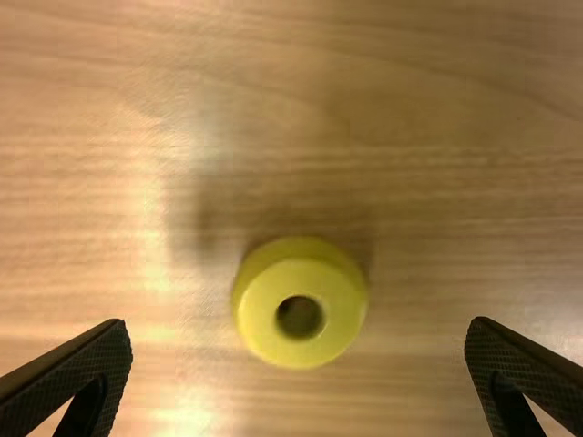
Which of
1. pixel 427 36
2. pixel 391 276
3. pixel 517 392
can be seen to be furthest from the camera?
pixel 391 276

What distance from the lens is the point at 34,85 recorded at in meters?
0.11

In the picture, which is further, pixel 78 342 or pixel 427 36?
pixel 427 36

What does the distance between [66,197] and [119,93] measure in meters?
0.04

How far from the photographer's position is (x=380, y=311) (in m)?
0.14

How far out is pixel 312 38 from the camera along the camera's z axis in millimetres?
113

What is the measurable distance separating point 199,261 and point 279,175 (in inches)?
1.74

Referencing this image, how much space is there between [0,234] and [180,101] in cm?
8.2

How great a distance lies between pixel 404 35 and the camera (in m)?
0.11

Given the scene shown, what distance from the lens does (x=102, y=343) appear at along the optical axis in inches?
2.85

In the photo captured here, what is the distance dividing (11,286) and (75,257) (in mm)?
28

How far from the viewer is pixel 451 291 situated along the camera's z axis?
0.14m

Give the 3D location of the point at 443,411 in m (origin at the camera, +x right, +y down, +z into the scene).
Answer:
(0.067, 0.088, 0.160)

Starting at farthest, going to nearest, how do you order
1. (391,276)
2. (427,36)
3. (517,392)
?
1. (391,276)
2. (427,36)
3. (517,392)

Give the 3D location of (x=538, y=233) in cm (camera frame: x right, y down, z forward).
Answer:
(9.4, 0.7, 13.6)

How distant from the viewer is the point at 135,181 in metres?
0.12

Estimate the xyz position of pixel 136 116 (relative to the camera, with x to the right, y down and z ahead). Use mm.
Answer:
(-52, -33, 117)

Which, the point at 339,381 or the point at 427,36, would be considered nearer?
the point at 427,36

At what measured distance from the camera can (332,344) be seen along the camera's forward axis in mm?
123

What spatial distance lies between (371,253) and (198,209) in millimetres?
66

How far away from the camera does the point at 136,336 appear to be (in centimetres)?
14.2

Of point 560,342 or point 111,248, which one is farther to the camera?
point 560,342
